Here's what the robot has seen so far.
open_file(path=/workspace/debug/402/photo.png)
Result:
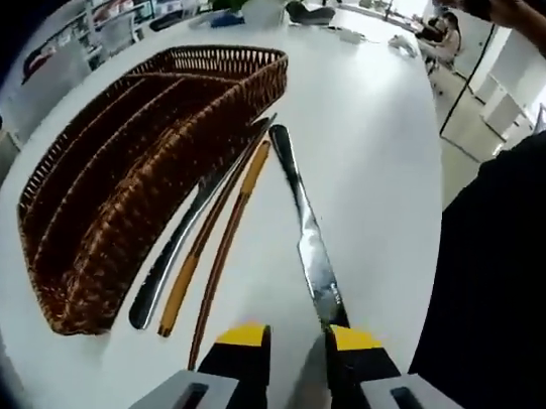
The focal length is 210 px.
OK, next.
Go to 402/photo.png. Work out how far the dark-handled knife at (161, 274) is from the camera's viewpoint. 135mm
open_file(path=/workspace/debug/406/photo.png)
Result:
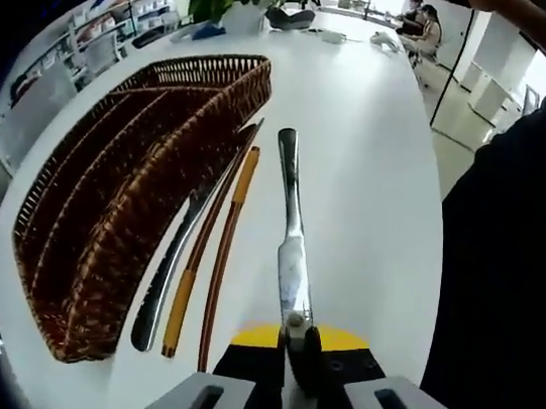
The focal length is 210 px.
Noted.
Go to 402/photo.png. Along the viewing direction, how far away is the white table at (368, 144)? 202mm
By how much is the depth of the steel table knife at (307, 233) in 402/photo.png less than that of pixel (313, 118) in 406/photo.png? 68mm
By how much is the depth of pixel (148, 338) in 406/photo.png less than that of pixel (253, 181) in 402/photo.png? 66mm
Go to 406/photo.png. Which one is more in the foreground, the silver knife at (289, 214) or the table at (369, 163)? The silver knife
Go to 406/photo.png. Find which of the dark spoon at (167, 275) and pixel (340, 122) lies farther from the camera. Pixel (340, 122)
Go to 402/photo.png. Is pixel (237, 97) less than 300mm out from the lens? Yes
